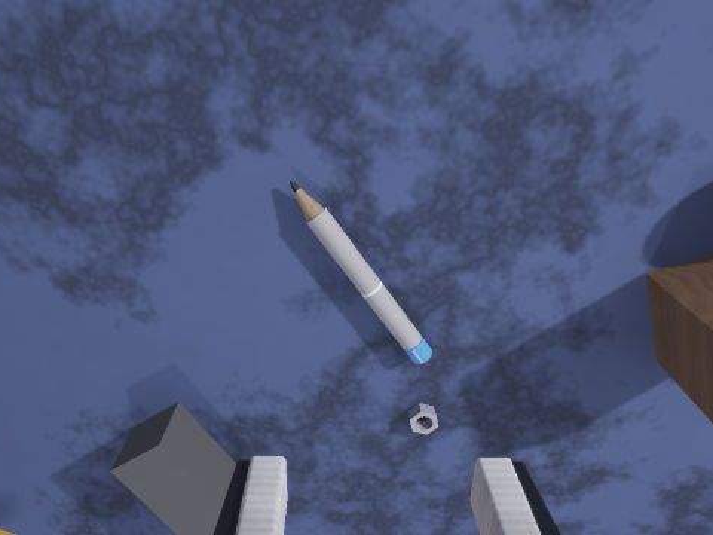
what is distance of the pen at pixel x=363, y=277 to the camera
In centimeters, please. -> I'd estimate 22.8 centimetres.
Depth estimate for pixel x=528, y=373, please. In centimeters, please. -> It's roughly 26.2 centimetres from the lens.
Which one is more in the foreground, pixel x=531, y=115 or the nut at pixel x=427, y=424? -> It's pixel x=531, y=115.
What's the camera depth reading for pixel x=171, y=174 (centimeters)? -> 21.9 centimetres from the camera.
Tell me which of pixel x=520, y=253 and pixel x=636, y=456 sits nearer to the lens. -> Pixel x=520, y=253 is nearer.
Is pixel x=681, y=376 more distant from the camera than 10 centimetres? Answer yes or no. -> yes
